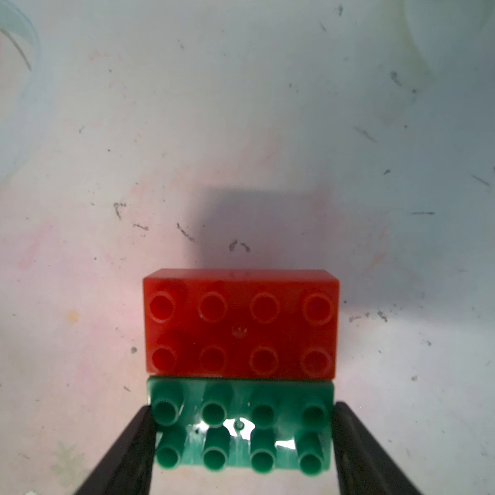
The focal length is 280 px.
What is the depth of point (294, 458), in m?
0.090
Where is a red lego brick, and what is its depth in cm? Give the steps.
Location: (230, 323)
Endpoints: (145, 323), (337, 325)
Apparent size = √((337 − 145)² + (325 − 323)²) = 192 px
True size ≈ 5.9 cm
Distance = focal length × true size ÷ apparent size = 280 × 5.9 ÷ 192 = 8.6 cm
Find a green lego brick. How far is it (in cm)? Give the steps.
Location: (258, 425)
Endpoints: (238, 467), (241, 379)
Apparent size = √((241 − 238)² + (467 − 379)²) = 88 px
True size ≈ 2.8 cm
Distance = focal length × true size ÷ apparent size = 280 × 2.8 ÷ 88 = 8.9 cm
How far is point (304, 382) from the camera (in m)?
0.087
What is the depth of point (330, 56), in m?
0.111
